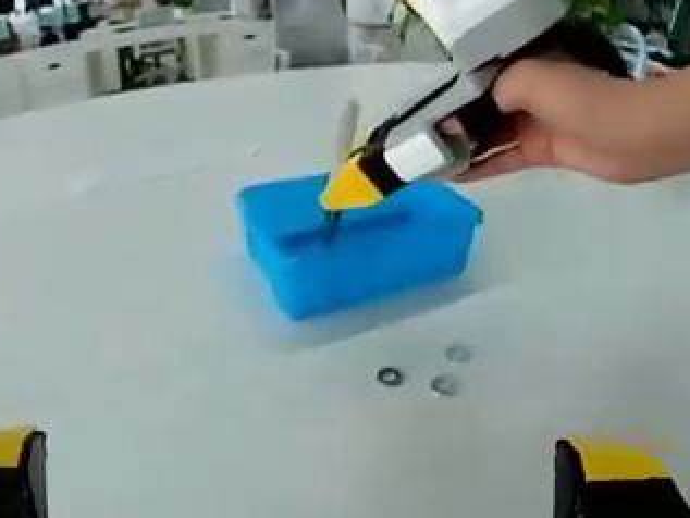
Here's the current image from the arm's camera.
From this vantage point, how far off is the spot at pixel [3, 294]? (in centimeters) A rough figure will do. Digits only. 32
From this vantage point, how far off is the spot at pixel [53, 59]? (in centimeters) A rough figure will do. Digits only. 196
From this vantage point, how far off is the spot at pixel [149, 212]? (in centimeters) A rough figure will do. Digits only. 45
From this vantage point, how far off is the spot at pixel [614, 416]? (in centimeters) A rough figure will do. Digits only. 24
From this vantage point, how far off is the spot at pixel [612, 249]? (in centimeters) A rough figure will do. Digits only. 41
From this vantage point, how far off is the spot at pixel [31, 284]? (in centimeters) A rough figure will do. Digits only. 34
